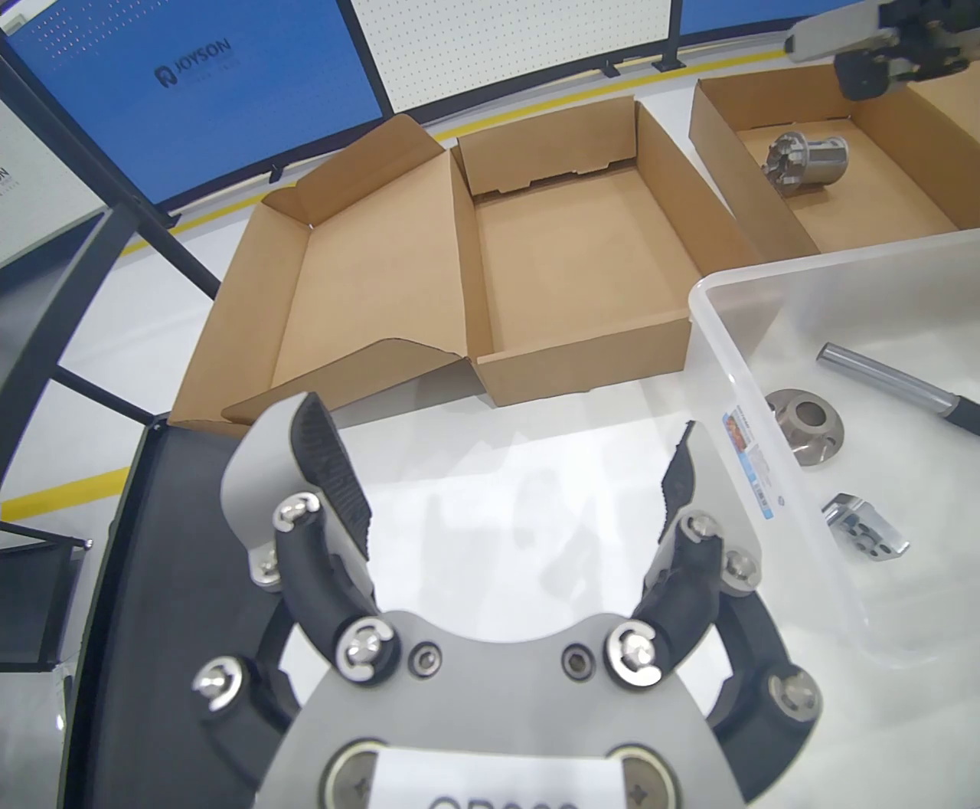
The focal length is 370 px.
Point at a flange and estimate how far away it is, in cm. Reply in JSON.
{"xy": [805, 423], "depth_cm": 23.4}
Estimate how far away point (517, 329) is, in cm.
33.3
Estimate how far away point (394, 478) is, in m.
0.286
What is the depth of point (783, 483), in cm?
15.6
